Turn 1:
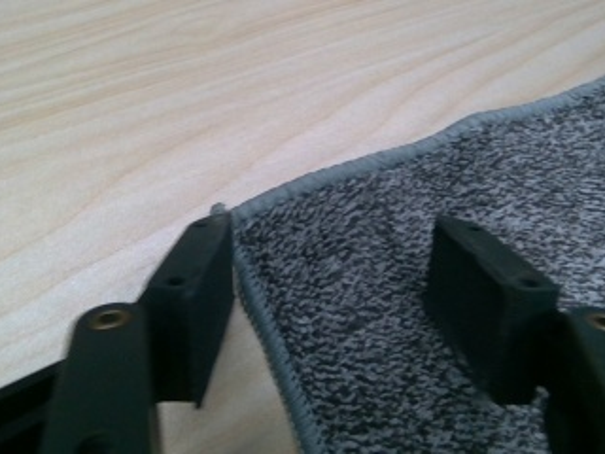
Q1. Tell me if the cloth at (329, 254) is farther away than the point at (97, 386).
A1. Yes.

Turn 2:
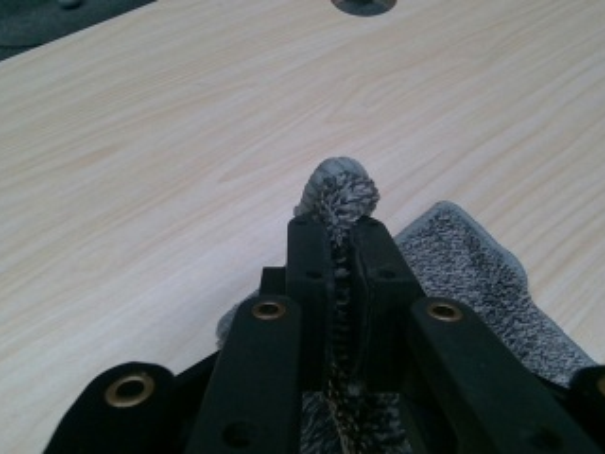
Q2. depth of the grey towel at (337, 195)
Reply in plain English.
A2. The grey towel at (337, 195) has a depth from the camera of 121 mm.

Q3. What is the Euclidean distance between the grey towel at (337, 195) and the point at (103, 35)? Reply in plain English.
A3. The point at (103, 35) lies at a distance from the grey towel at (337, 195) of about 256 mm.

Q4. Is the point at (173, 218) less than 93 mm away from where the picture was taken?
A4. No.

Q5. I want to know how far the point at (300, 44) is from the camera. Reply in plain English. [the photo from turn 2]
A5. The point at (300, 44) lies at roughly 278 mm from the camera.

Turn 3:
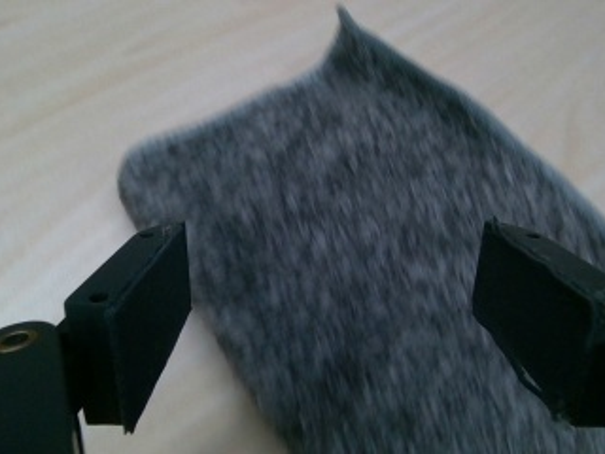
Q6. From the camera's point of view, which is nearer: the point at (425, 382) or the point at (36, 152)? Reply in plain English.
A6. Between the point at (425, 382) and the point at (36, 152), the lens is nearest to the point at (425, 382).

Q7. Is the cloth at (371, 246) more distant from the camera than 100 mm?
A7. Yes.

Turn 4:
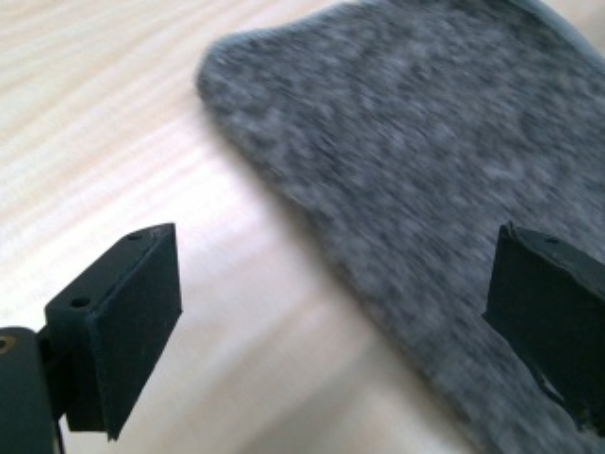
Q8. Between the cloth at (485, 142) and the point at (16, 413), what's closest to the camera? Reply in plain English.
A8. Comparing the cloth at (485, 142) and the point at (16, 413), the smaller distance from the camera belongs to the point at (16, 413).

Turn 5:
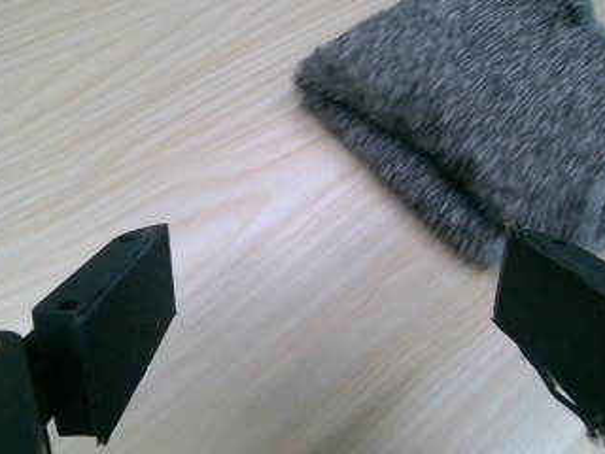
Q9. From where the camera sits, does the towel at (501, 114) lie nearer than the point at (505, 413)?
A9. No.

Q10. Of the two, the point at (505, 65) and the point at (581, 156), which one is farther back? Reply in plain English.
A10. Seen from the camera, of the point at (505, 65) and the point at (581, 156) the further one is the point at (505, 65).

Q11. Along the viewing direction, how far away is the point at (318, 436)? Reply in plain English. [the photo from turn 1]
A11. The point at (318, 436) has a depth from the camera of 81 mm.

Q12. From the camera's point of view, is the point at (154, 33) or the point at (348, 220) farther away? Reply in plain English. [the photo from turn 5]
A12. Checking the point at (348, 220) against the point at (154, 33), the farther from the camera turns out to be the point at (154, 33).

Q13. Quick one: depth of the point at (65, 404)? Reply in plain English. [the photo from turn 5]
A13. The distance from the camera to the point at (65, 404) is 65 mm.

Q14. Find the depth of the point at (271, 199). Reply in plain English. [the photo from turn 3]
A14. From the lens, the point at (271, 199) is about 176 mm away.

